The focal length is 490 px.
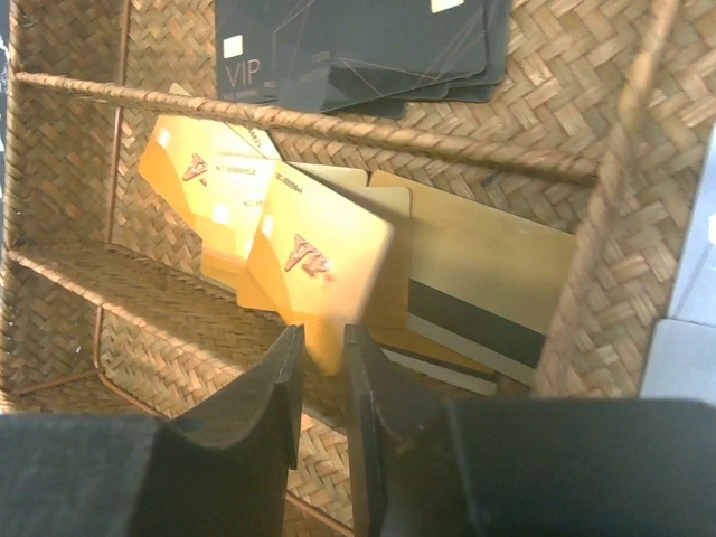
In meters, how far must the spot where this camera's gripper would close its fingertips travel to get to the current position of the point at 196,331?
0.061

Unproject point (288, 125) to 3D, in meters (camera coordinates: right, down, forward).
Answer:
(-0.021, -0.043, 0.144)

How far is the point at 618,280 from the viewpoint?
0.160 meters

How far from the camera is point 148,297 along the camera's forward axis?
0.210 m

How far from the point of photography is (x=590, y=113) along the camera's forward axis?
0.522 ft

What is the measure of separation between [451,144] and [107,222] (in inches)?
8.99

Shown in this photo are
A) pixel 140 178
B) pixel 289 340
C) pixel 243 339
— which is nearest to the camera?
pixel 289 340

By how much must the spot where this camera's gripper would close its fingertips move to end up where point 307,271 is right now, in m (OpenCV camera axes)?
(-0.003, -0.018, 0.036)

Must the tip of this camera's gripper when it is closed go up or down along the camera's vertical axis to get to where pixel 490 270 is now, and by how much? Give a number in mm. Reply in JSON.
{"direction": "up", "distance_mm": 19}

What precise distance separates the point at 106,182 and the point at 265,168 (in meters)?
0.115

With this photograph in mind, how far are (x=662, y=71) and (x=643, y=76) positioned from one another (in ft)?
0.206

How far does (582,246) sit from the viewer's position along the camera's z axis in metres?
0.108

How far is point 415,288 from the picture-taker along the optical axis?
18.7 cm

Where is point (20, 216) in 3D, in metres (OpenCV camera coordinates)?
(-0.167, -0.026, 0.229)

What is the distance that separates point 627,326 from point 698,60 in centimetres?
8.1

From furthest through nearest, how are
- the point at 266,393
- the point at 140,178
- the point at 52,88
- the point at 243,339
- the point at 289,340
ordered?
the point at 140,178
the point at 52,88
the point at 243,339
the point at 289,340
the point at 266,393

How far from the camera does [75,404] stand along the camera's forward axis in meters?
0.262

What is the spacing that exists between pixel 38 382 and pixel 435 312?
0.225 m

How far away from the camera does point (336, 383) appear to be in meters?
0.173

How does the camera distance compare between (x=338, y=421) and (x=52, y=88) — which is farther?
(x=52, y=88)

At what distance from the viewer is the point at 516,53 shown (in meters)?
0.168

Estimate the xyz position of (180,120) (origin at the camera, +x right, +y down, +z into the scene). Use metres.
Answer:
(-0.091, -0.076, 0.244)

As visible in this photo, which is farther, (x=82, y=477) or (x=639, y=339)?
(x=639, y=339)

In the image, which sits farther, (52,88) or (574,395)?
(52,88)

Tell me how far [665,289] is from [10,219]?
0.274 meters

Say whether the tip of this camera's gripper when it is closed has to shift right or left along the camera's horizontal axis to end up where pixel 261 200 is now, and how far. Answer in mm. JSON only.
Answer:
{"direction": "left", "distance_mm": 27}

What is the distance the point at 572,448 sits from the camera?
0.033m
